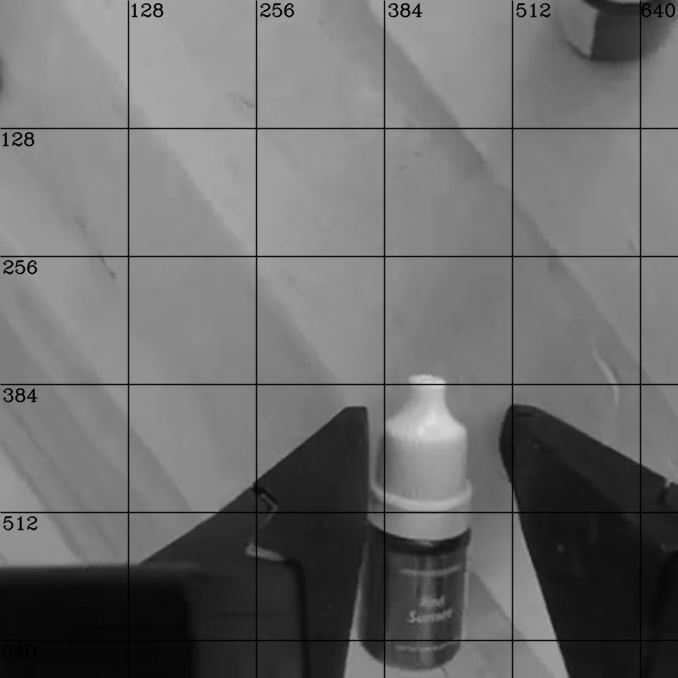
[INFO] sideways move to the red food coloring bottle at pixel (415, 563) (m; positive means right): -0.008
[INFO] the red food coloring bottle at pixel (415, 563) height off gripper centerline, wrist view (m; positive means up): -0.006
